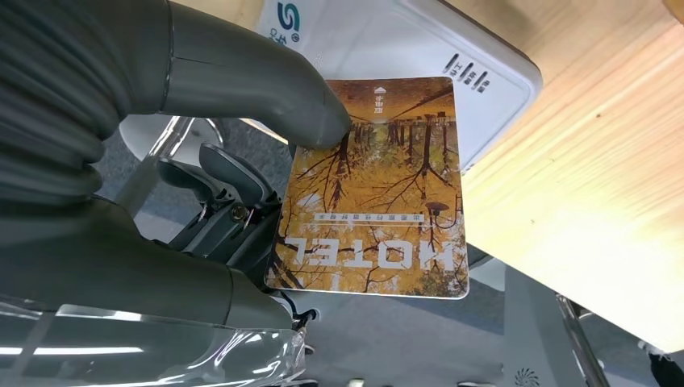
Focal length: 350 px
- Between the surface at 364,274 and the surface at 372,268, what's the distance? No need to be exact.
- Somewhere around 3 mm.
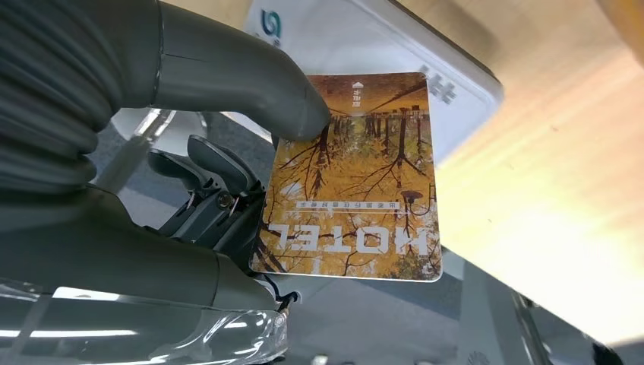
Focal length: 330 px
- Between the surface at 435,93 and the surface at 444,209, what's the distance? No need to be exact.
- Somewhere around 125 mm.
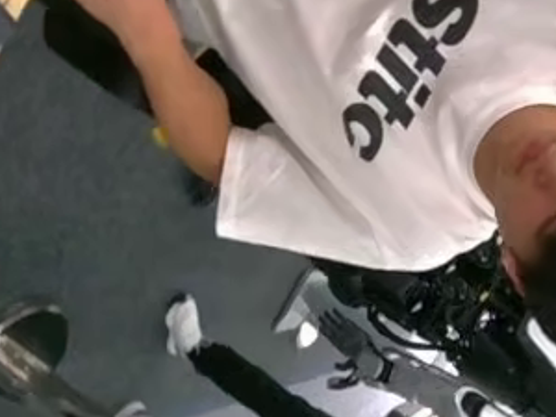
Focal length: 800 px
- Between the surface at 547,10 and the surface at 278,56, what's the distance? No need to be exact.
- Somewhere around 319 mm.
